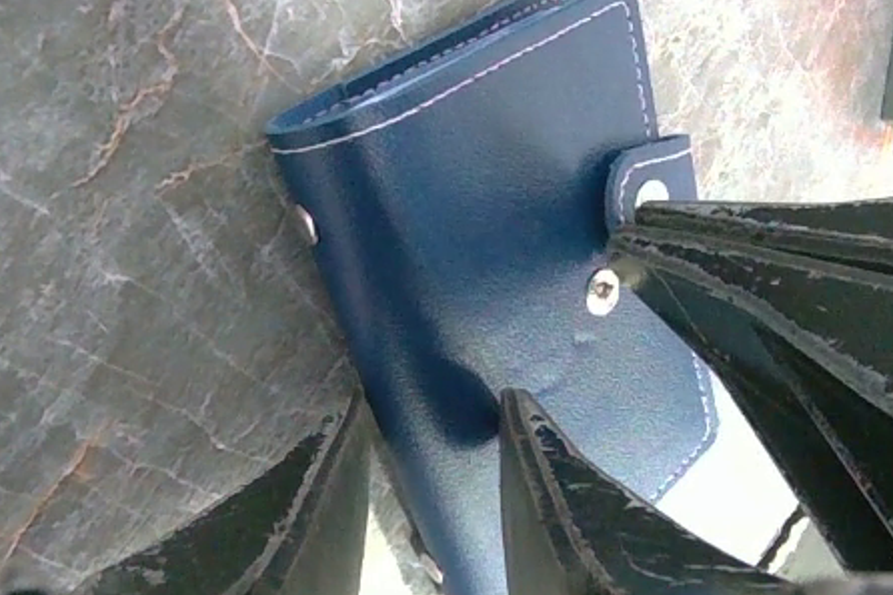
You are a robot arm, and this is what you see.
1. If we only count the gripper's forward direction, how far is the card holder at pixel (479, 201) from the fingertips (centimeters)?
approximately 2.0 centimeters
